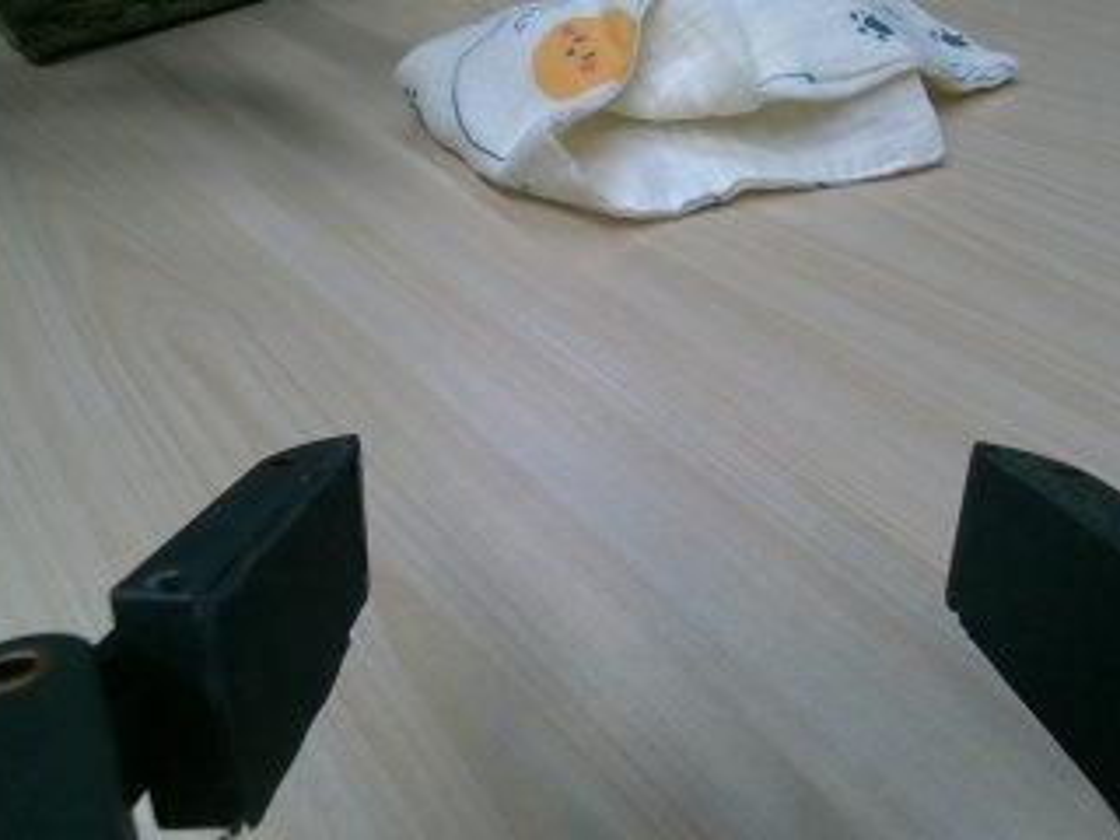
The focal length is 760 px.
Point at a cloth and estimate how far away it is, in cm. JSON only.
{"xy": [628, 106], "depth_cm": 24.1}
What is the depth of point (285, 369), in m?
0.194
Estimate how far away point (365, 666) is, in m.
0.141
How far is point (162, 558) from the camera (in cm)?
6.9
